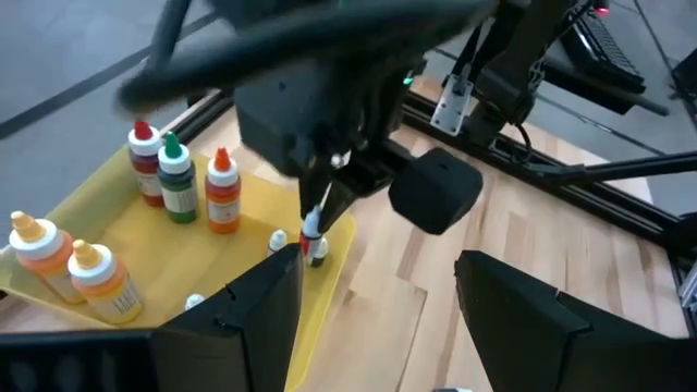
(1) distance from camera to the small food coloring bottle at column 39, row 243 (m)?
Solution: It's roughly 0.255 m from the lens.
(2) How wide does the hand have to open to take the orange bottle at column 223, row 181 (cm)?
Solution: Looks like 3.2 cm.
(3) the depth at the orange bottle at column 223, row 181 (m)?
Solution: Maybe 0.334 m.
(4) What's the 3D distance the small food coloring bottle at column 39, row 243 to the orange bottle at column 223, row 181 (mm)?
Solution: 142 mm or so.
